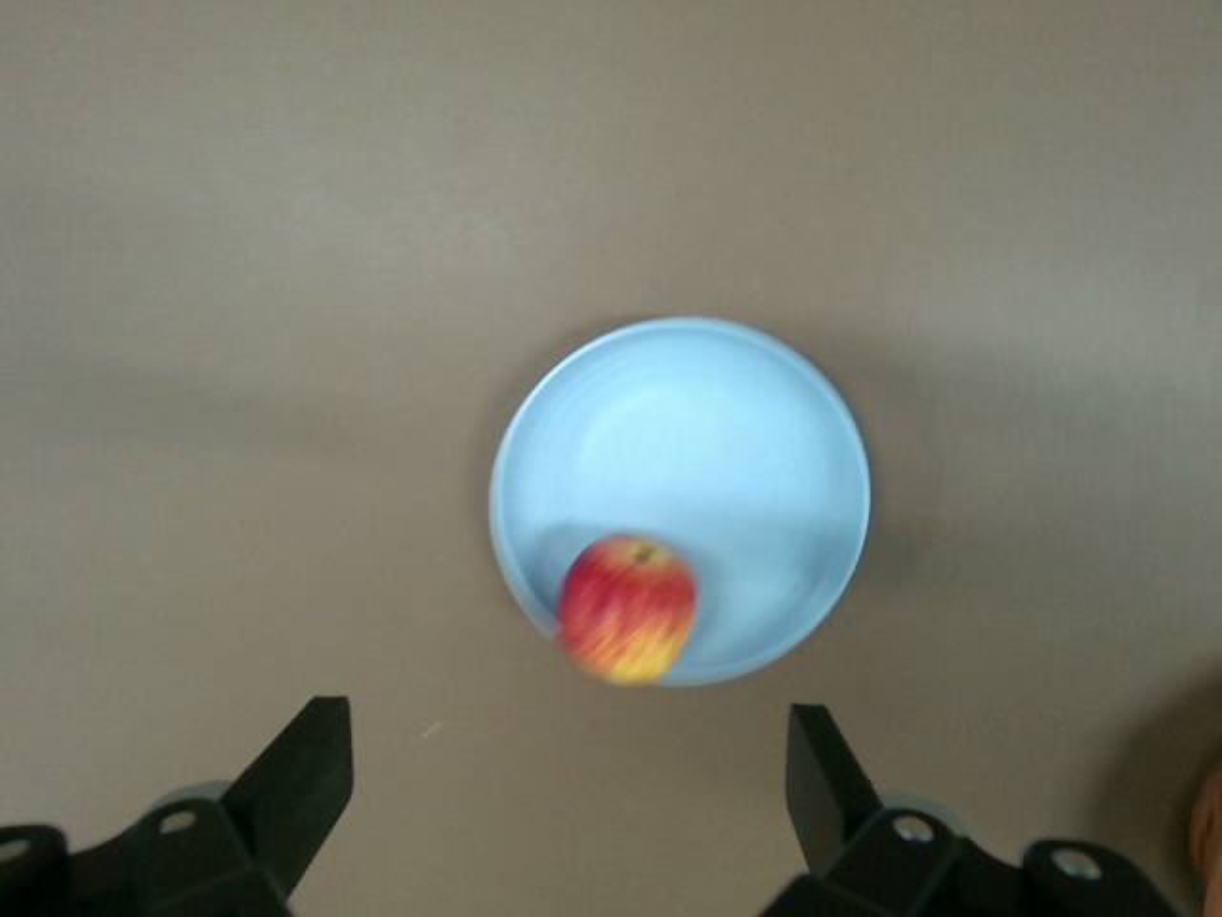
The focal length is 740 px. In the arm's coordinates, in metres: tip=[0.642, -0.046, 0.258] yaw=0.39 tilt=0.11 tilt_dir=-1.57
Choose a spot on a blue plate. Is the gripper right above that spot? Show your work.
Blue plate: at (694, 434)
Where the gripper would land: (617, 492)
Gap right in the image ≈ 0.043 m
Gap up in the image ≈ 0.032 m
Image right, in the arm's axes = (cos(yaw), sin(yaw)) = (cos(0.39), sin(0.39)) = (0.925, 0.380)
Image up, in the arm's axes = (-sin(yaw), cos(yaw)) = (-0.380, 0.925)
Move = gap right · image right + gap up · image up = 0.043 · (0.925, 0.380) + 0.032 · (-0.380, 0.925) = (0.028, 0.046) m
New position = tip + move = (0.642, -0.046) + (0.028, 0.046) = (0.670, 0.000) m
Distance to move = √(0.028² + 0.046²) = 0.054 m
Lined up (within 0.02 m)? 0.054 ≥ 0.02, so no
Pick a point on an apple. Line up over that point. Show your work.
Apple: at (625, 612)
Where the gripper would land: (617, 492)
Gap right in the image ≈ 0.005 m
Gap up in the image ≈ -0.048 m
Image right, in the arm's axes = (cos(yaw), sin(yaw)) = (cos(0.39), sin(0.39)) = (0.925, 0.380)
Image up, in the arm's axes = (-sin(yaw), cos(yaw)) = (-0.380, 0.925)
Move = gap right · image right + gap up · image up = 0.005 · (0.925, 0.380) + (-0.048) · (-0.380, 0.925) = (0.023, -0.043) m
New position = tip + move = (0.642, -0.046) + (0.023, -0.043) = (0.665, -0.089) m
Distance to move = √(0.023² + (-0.043)²) = 0.049 m
Lined up already (within 0.02 m)? 0.049 ≥ 0.02, so no
